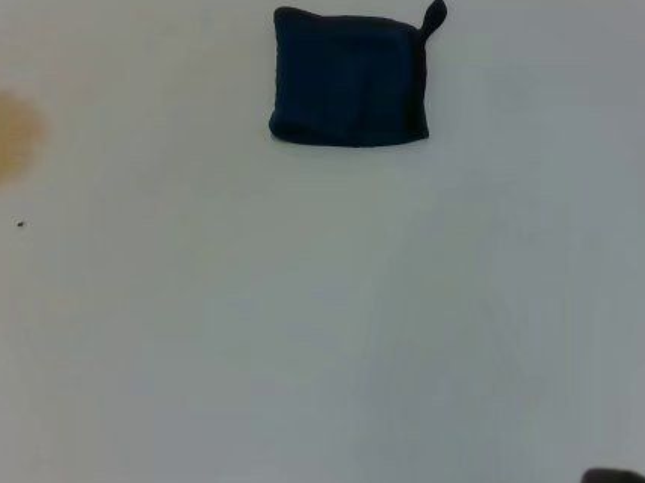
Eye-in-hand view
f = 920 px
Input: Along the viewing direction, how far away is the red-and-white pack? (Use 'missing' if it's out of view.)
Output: missing
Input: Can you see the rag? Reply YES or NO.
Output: YES.
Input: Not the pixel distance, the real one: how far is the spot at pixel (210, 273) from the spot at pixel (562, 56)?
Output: Around 297 mm.
